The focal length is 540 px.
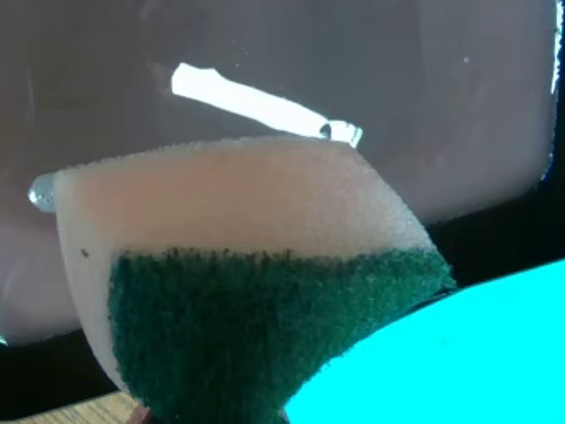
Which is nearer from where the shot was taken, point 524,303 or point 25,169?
point 25,169

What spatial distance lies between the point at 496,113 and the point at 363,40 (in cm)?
6.7

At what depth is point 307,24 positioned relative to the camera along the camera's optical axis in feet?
0.647

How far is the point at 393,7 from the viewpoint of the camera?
8.05 inches

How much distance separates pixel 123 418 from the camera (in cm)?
25.0

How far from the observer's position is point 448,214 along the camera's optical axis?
0.809ft

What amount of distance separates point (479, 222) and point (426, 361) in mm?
78

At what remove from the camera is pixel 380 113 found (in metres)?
0.219

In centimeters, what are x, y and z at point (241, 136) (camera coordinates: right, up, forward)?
(-1.6, 2.9, 20.6)

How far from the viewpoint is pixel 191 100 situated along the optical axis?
19.5 centimetres

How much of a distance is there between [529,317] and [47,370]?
9.06 inches

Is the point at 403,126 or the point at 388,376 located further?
the point at 388,376

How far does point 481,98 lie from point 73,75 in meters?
0.158

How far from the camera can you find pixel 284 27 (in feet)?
0.641

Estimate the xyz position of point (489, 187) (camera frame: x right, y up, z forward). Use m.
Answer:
(0.088, 0.010, 0.247)

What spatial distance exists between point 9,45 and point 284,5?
9.5 cm

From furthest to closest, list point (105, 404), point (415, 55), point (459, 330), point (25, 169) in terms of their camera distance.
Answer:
point (459, 330) → point (105, 404) → point (415, 55) → point (25, 169)

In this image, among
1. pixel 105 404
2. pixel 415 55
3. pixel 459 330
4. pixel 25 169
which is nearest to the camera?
pixel 25 169

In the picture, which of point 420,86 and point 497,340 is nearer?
point 420,86

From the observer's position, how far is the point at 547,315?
0.288m

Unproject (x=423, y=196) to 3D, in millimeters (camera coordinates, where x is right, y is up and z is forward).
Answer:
(58, 6, 240)

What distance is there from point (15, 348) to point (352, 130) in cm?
16.4

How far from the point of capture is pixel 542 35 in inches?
8.90
